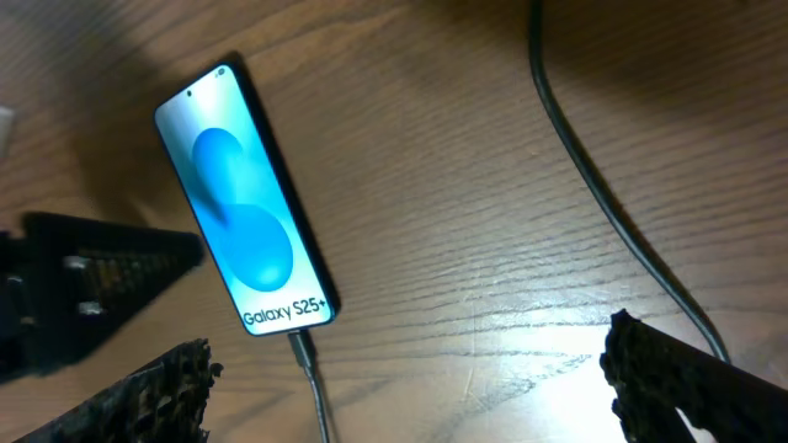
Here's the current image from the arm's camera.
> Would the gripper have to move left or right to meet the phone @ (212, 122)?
left
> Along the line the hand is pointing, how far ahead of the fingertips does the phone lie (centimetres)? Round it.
16
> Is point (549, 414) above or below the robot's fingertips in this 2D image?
below
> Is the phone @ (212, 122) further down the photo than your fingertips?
no
